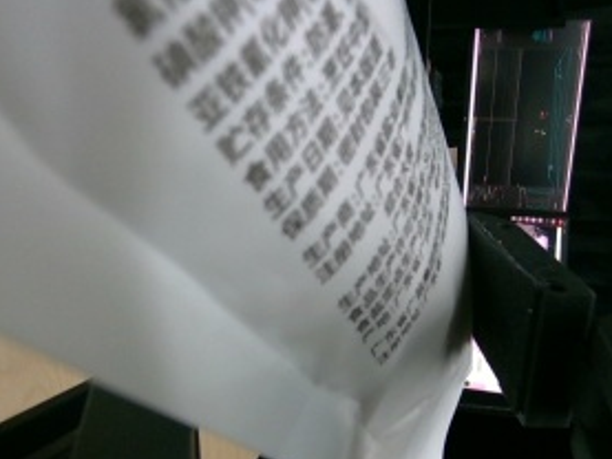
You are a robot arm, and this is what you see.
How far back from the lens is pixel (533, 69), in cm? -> 176.9 centimetres or so.
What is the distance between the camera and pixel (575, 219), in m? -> Pixel (575, 219) sits about 1.939 metres away.
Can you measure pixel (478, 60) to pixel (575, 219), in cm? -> approx 77.0 centimetres
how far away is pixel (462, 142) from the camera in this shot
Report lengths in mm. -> Roughly 1883 millimetres.
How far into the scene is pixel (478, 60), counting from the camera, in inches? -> Around 71.4 inches.
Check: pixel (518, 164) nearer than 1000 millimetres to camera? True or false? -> false
